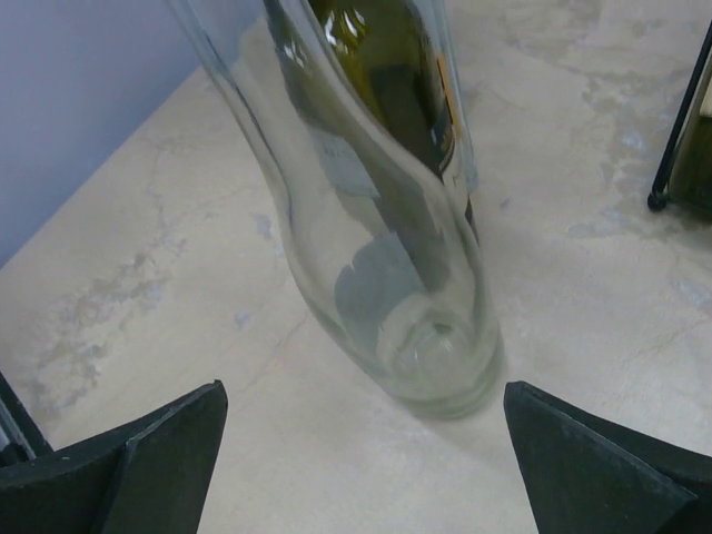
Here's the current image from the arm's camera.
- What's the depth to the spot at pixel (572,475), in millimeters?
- Depth: 97 mm.
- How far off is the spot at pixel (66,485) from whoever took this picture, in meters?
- 0.070 m, roughly.
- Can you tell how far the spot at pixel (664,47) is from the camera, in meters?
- I'd estimate 0.396 m.
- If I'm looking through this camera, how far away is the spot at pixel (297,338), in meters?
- About 0.380 m from the camera.
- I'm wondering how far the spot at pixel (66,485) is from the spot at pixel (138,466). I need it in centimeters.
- Just about 2.1 cm.
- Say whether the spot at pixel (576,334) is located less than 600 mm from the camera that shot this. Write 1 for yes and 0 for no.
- 1
